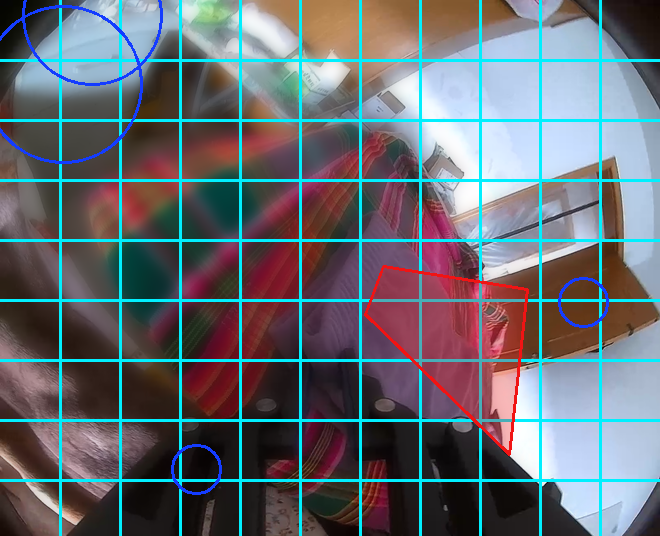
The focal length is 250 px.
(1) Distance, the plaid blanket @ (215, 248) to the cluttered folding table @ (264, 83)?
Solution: It's about 51 cm.
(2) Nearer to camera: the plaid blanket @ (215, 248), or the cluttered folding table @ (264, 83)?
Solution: The closer one is the plaid blanket.
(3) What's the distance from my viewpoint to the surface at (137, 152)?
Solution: Maybe 60 cm.
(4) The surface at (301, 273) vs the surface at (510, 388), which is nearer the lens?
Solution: The surface at (301, 273), it seems.
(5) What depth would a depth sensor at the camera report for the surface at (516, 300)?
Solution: Roughly 160 cm.
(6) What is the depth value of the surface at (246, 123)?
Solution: About 93 cm.
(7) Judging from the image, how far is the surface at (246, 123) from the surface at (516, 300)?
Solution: My estimate is 217 cm.
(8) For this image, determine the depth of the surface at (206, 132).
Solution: Looks like 79 cm.
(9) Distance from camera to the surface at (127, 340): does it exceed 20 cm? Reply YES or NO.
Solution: YES
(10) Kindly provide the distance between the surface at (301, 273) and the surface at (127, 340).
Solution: 33 cm or so.
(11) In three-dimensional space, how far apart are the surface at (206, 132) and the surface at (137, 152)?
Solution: My estimate is 30 cm.
